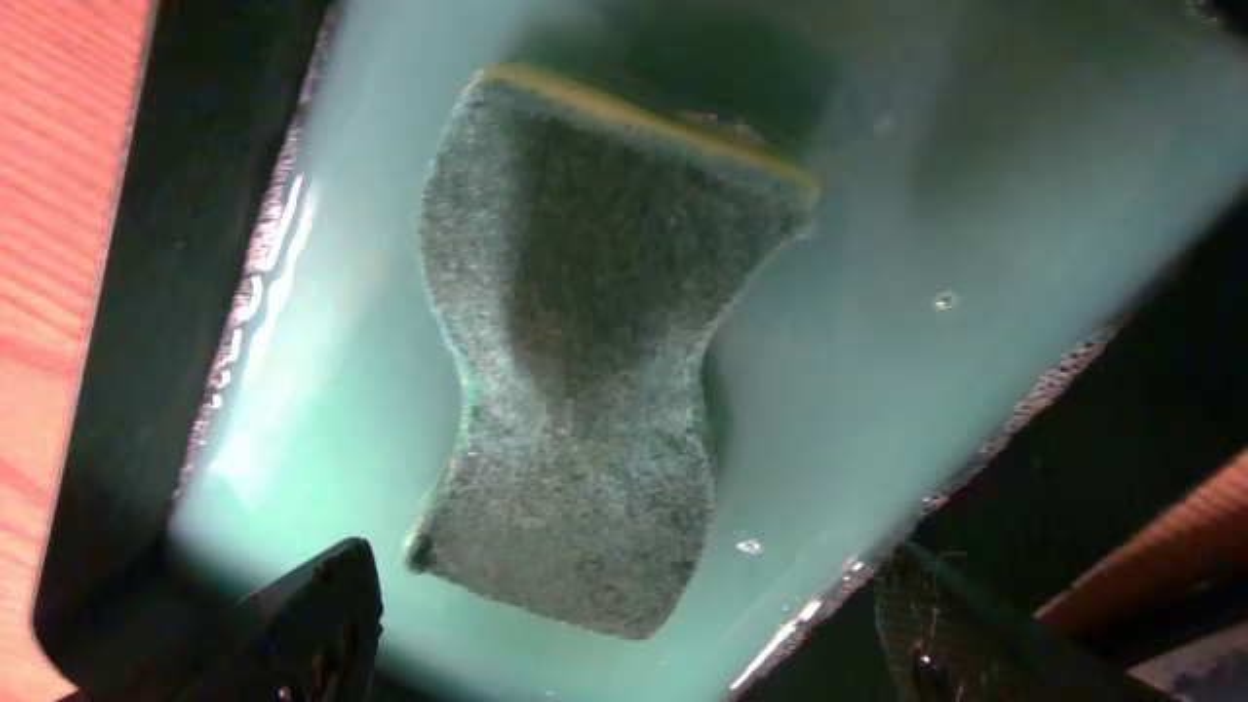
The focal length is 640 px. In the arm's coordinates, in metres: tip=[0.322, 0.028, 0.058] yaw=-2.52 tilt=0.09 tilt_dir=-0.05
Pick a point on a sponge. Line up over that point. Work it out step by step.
Sponge: pixel (585, 369)
Going straight down, the gripper lands at: (640, 407)
Error right in the picture: about -0.012 m
Error up in the picture: about 0.010 m
Picture right, in the arm's axes = (cos(yaw), sin(yaw)) = (cos(-2.52), sin(-2.52)) = (-0.813, -0.582)
Picture up, in the arm's axes = (-sin(yaw), cos(yaw)) = (0.582, -0.813)
Move = error right * picture right + error up * picture up = -0.012 * (-0.813, -0.582) + 0.010 * (0.582, -0.813) = (0.016, -0.001) m
Goal = tip + move = (0.322, 0.028) + (0.016, -0.001) = (0.338, 0.027) m
Length of the move = sqrt(0.016^2 + (-0.001)^2) = 0.016 m
Lined up before moving (within 0.02 m)? 0.016 < 0.02, so yes
